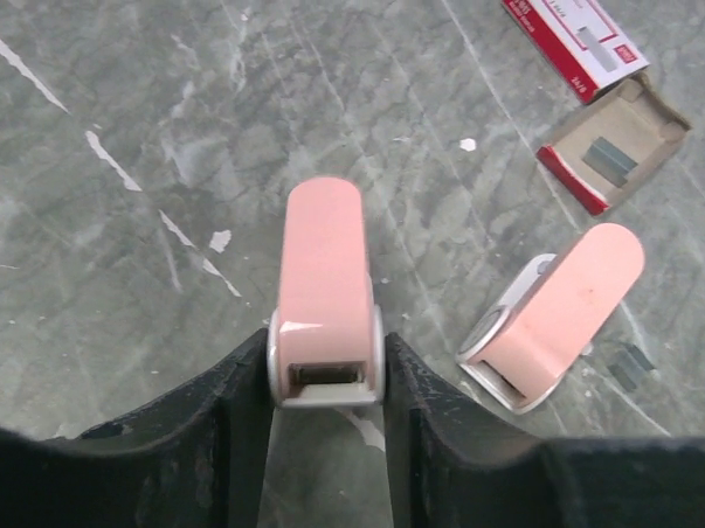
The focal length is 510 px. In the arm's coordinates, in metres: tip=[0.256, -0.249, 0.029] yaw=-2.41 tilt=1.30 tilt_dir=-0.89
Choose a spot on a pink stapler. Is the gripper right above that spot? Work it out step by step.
Pink stapler: pixel (324, 327)
Spot straight below the gripper: (328, 342)
Offset right in the picture ≈ -0.006 m
Offset up in the picture ≈ -0.007 m (measured in the arm's xy plane; from this camera angle, the point appears above the landing spot)
Picture right, in the arm's axes = (cos(yaw), sin(yaw)) = (cos(-2.41), sin(-2.41)) = (-0.744, -0.668)
Picture up, in the arm's axes = (-sin(yaw), cos(yaw)) = (0.668, -0.744)
Move = offset right × picture right + offset up × picture up = -0.006 × (-0.744, -0.668) + (-0.007) × (0.668, -0.744) = (0.000, 0.009) m
Target = tip + move = (0.256, -0.249) + (0.000, 0.009) = (0.256, -0.240) m
Length of the move = √(0.000² + 0.009²) = 0.009 m
Lined up (within 0.02 m)? 0.009 < 0.02, so yes
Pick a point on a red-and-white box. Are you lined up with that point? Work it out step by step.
Red-and-white box: pixel (568, 26)
Spot straight below the gripper: (328, 342)
Offset right in the picture ≈ 0.110 m
Offset up in the picture ≈ 0.163 m
Picture right, in the arm's axes = (cos(yaw), sin(yaw)) = (cos(-2.41), sin(-2.41)) = (-0.744, -0.668)
Picture up, in the arm's axes = (-sin(yaw), cos(yaw)) = (0.668, -0.744)
Move = offset right × picture right + offset up × picture up = 0.110 × (-0.744, -0.668) + 0.163 × (0.668, -0.744) = (0.027, -0.195) m
Target = tip + move = (0.256, -0.249) + (0.027, -0.195) = (0.283, -0.444) m
Length of the move = √(0.027² + (-0.195)²) = 0.197 m
Lined up (within 0.02 m)? 0.197 ≥ 0.02, so no
